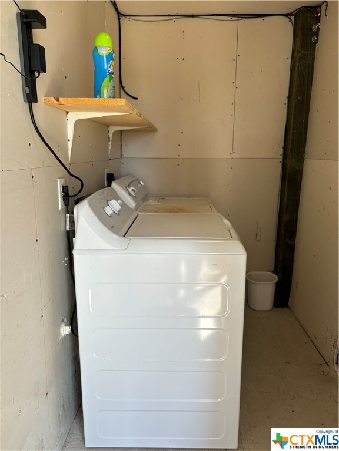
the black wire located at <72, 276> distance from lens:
6 ft.
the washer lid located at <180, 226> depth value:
6 ft.
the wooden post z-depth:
10 ft.
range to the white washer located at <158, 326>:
6 ft.
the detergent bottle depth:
6 ft.
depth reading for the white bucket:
10 ft.
